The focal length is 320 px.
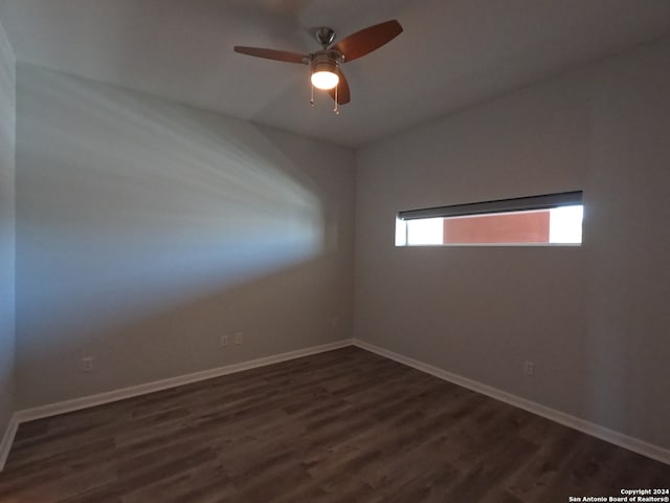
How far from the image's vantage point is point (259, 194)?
3.49m

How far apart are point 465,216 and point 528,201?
0.61 m

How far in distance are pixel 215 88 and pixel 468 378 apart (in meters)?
3.49

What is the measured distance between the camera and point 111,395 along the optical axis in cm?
268

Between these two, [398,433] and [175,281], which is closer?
[398,433]

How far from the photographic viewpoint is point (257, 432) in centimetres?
224

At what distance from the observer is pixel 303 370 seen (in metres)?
3.36

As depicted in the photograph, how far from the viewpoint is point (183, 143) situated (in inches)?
119

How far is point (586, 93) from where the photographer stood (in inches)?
90.9

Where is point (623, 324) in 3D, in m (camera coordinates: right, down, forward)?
(1.95, 0.49, 2.14)

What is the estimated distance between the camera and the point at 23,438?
2.14 m

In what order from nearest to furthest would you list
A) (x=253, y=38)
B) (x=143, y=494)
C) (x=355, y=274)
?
(x=143, y=494) → (x=253, y=38) → (x=355, y=274)

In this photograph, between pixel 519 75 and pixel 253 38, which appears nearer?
pixel 253 38

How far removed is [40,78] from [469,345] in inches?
165

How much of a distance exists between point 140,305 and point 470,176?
10.7ft

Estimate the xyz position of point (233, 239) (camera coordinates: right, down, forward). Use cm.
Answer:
(-106, -13, 333)

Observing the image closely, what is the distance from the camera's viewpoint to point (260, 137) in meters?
3.50

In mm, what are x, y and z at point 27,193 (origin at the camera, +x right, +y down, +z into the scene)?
(-2291, -433, 2361)

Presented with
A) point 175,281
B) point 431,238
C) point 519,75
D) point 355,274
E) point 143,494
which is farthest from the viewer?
point 355,274

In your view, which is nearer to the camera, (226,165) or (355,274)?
(226,165)

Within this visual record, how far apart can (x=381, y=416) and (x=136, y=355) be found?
2181mm

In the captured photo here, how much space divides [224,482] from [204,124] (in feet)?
9.75

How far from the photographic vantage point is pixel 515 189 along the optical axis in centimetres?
270
